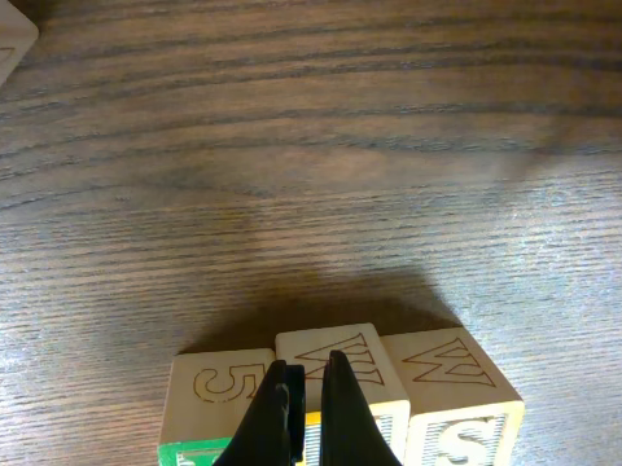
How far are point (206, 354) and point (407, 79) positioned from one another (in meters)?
0.092

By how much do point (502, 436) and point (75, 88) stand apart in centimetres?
13.6

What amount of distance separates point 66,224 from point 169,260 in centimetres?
2.6

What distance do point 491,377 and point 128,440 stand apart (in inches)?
4.45

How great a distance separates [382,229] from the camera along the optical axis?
116 millimetres

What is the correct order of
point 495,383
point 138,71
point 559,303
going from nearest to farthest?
point 138,71, point 495,383, point 559,303

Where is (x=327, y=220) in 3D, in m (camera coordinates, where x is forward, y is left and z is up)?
(0.113, -0.004, 0.003)

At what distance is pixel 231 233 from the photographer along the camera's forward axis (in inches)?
4.31

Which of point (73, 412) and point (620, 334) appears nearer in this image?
point (73, 412)

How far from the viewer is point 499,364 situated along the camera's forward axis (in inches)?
5.72

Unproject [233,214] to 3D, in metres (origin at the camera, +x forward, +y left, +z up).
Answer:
(0.107, 0.020, 0.005)

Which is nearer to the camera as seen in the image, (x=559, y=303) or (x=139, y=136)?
(x=139, y=136)

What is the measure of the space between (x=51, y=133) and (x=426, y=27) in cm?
8.9

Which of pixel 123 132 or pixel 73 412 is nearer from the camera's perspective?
pixel 123 132

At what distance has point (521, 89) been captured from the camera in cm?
10.6

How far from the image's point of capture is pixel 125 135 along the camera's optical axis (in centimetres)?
9.5

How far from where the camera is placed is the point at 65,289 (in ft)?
0.356

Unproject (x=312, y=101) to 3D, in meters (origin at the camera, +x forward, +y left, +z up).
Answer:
(0.099, 0.000, 0.031)

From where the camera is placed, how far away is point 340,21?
3.67 inches

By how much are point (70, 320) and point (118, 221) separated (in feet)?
0.109

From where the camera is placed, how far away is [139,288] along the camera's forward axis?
0.367 feet

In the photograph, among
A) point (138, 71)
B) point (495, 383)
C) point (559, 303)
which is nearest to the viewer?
point (138, 71)

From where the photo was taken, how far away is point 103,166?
97 millimetres
